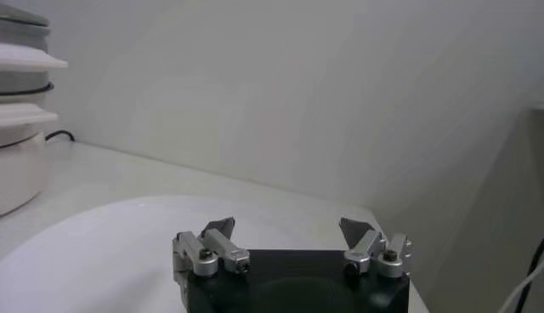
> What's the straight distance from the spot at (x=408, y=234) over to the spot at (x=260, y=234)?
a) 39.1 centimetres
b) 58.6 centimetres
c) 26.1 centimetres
a
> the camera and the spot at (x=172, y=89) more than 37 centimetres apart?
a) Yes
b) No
a
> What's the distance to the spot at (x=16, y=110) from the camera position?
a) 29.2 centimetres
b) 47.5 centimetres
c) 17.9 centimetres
a
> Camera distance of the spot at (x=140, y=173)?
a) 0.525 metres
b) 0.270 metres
a
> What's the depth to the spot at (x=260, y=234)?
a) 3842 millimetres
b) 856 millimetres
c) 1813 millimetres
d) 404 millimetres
d
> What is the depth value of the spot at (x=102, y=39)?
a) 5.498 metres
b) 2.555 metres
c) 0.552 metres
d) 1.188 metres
c
